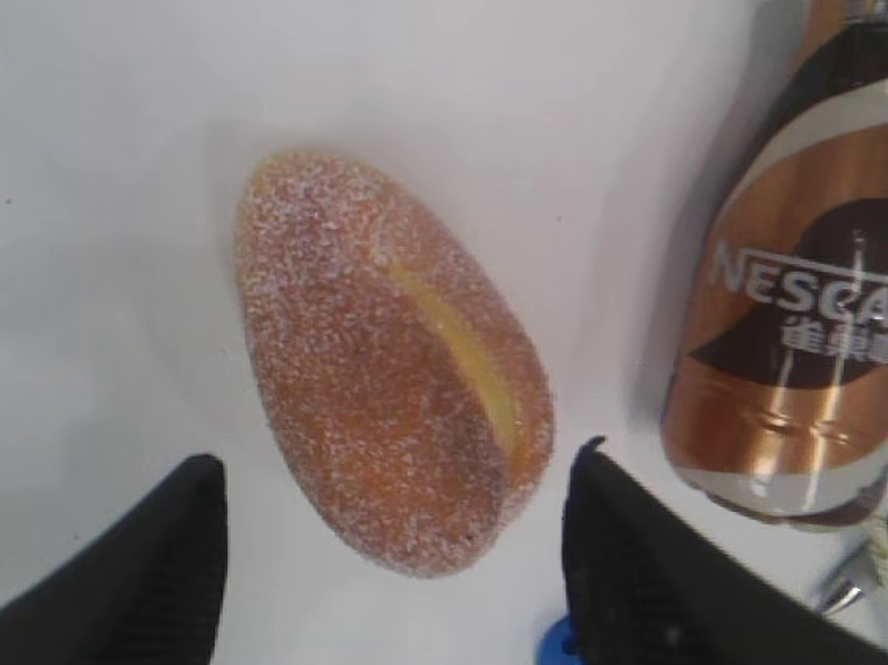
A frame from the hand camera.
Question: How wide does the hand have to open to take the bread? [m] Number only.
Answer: 0.056

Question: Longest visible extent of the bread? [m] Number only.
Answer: 0.097

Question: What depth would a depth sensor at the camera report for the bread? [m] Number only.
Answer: 0.155

